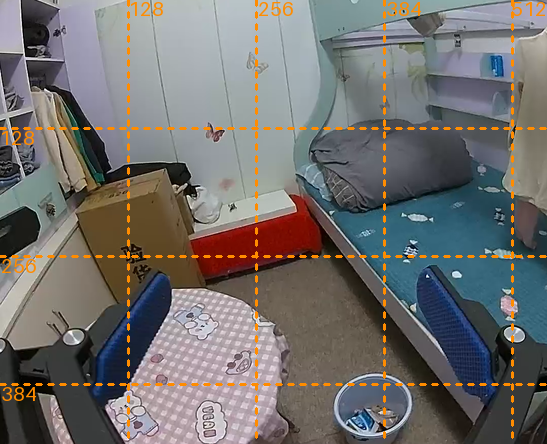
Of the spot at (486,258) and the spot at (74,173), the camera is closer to the spot at (486,258).
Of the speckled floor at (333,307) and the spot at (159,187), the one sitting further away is the speckled floor at (333,307).
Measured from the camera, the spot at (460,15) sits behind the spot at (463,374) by 2.7 ft.
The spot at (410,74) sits 6.5 ft from the camera.
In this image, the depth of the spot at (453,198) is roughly 5.0 ft.
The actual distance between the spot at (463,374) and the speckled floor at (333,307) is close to 5.4 ft.
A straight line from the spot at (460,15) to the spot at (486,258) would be 3.3 ft long.
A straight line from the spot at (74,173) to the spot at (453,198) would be 6.6 ft long.
